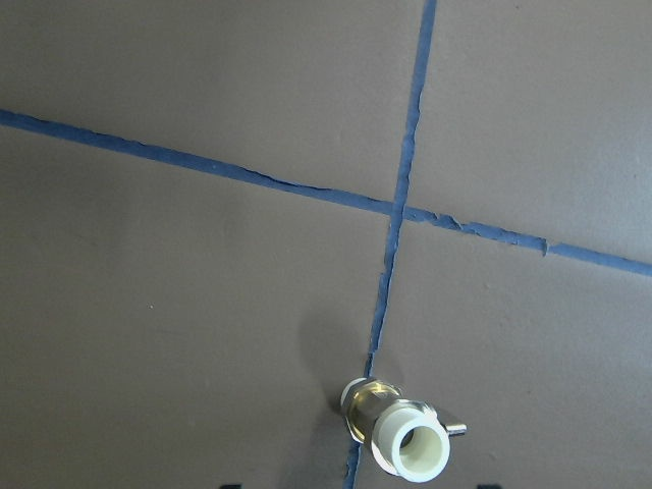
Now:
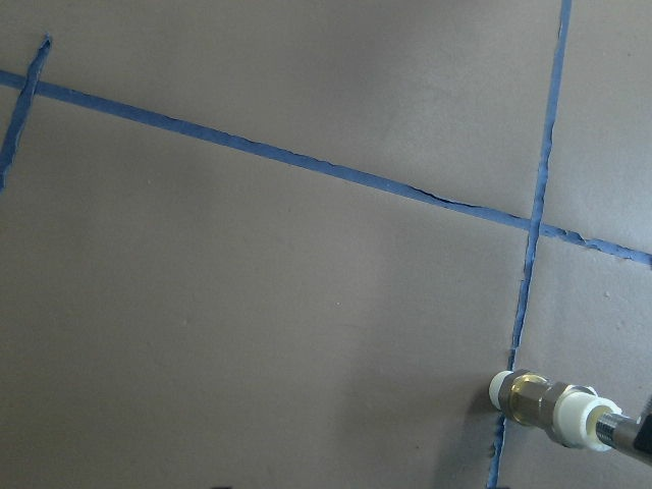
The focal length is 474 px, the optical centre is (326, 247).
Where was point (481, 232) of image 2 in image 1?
[332, 219]
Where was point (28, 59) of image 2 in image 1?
out of view
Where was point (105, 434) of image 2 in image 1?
out of view
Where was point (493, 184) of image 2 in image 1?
[347, 163]
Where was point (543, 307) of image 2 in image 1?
[408, 303]
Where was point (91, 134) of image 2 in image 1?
out of view
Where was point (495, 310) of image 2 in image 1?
[349, 308]
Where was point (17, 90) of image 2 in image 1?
out of view
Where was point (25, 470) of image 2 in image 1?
out of view
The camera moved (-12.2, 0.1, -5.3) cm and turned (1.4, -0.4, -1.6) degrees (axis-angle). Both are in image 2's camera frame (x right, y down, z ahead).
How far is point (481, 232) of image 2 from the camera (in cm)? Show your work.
In image 1: (332, 219)
Lens distortion: small
Corrected for the turn = (332, 219) rotated by (-1.4, 0.4, 1.6) degrees = (336, 231)
Disparity in x = 336 - 481 = -145 px
Pixels from centre = 336 - 326 = 10 px
Depth = (focal length · move right - pixels from centre · move ahead) / disparity = (474 · (-12.2) - 10 · (-5.3)) / (-145) = (-5782.8 - (-53)) / (-145) = -5729.8 / (-145) = 39.5 cm
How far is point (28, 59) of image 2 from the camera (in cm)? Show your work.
In image 1: out of view, so can't triangulate
Estimated depth ≈ 32.7 cm
